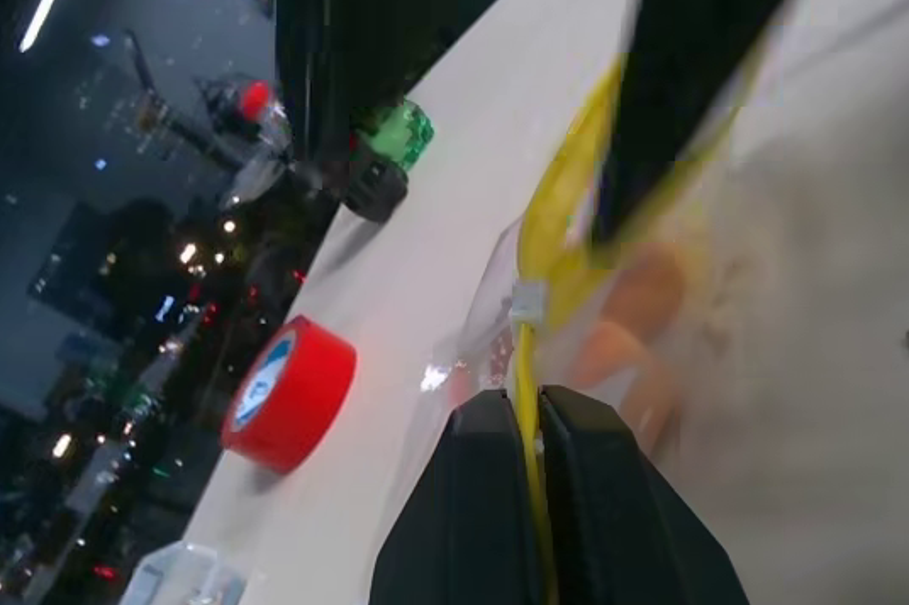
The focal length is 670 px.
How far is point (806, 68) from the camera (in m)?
0.227
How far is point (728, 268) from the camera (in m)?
0.208
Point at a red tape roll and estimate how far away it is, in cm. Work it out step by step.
Location: (290, 397)
Opposite edges: (255, 459), (327, 330)
Apparent span = sqrt((327 - 255)^2 + (459 - 330)^2) = 148 px
True span ≈ 10.1 cm
Depth = focal length * true span / apparent span = 670 * 10.1 / 148 = 45.7 cm
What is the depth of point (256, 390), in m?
0.493
